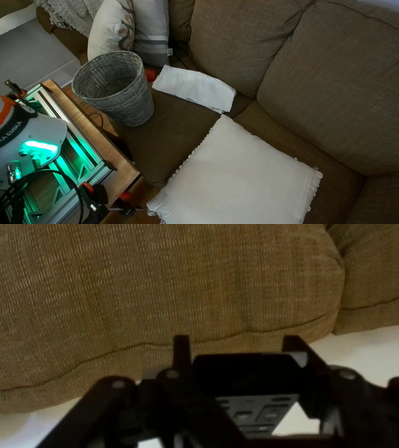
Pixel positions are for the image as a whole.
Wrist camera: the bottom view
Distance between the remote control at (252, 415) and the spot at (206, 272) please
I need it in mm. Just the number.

300

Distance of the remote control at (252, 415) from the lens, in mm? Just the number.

150

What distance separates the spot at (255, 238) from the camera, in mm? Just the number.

433

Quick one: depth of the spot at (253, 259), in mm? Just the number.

437

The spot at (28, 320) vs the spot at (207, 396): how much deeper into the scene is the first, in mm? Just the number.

302

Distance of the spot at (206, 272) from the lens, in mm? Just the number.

429

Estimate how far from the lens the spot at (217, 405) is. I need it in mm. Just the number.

101

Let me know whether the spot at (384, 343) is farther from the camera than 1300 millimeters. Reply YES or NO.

NO.

